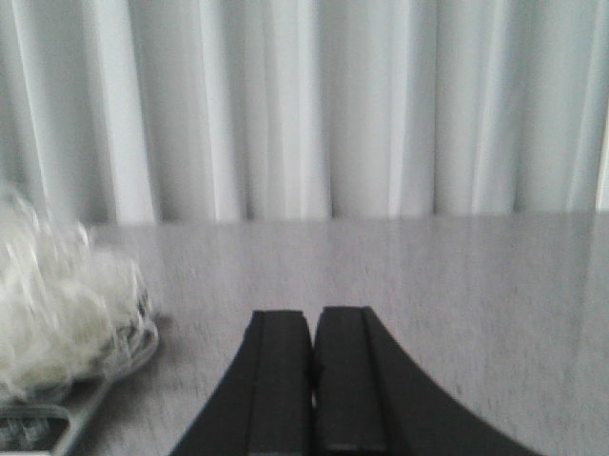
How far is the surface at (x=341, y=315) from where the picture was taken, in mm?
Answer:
105 mm
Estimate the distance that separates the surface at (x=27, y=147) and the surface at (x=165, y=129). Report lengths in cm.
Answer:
22.9 cm
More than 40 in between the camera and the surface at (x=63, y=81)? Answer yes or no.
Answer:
no
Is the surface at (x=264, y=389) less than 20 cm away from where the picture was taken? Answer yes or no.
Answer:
yes
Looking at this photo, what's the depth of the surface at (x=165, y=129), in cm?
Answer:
71.5 cm
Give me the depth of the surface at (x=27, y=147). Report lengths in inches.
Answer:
29.4 in
